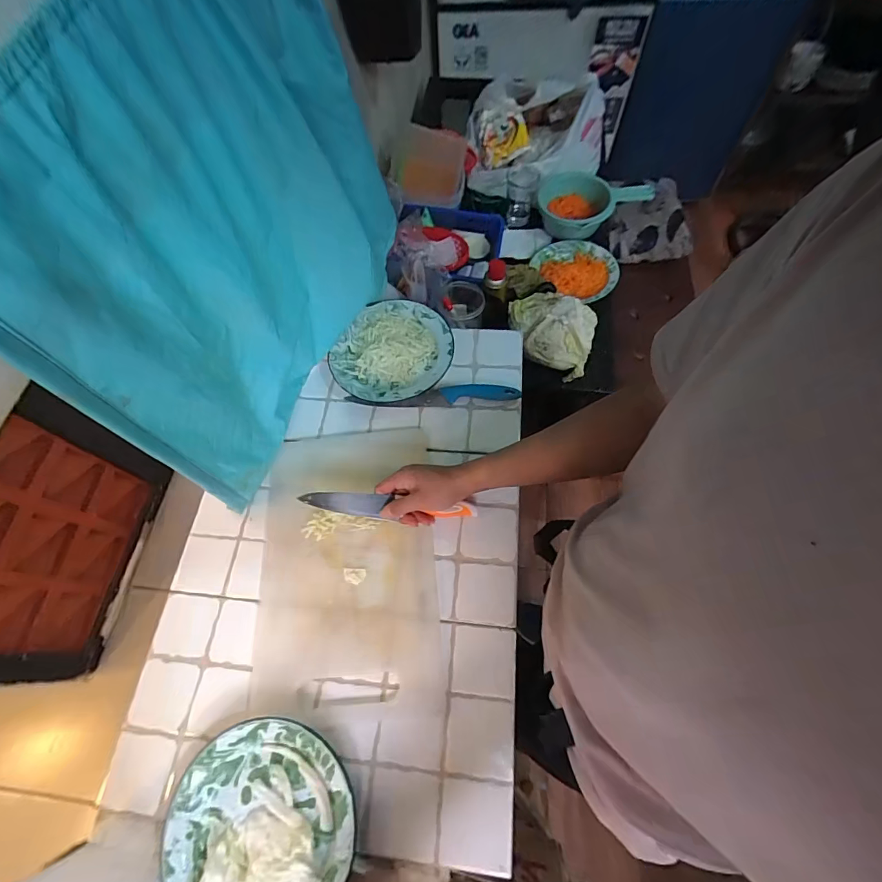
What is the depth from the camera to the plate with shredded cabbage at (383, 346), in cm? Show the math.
Edge pixels: (327, 355), (453, 355)
Actual size parallel to the image plane ≈ 21.9 cm
Size in the image = 453 − 327 = 126 px
Focal length ≈ 420 px
Depth = focal length × actual size / size in the image = 420 × 21.9 / 126 = 73.0 cm
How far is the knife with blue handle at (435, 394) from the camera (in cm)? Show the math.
Edge pixels: (349, 401), (521, 391)
Actual size parallel to the image plane ≈ 28.6 cm
Size in the image = √((521 − 349)² + (401 − 391)²) = 172 px
Depth = focal length × actual size / size in the image = 420 × 28.6 / 172 = 69.8 cm
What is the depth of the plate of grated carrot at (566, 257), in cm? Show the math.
Edge pixels: (540, 249), (612, 291)
Actual size parallel to the image plane ≈ 20.3 cm
Size in the image = √((612 − 540)² + (291 − 249)²) = 83 px
Depth = focal length × actual size / size in the image = 420 × 20.3 / 83 = 102.7 cm
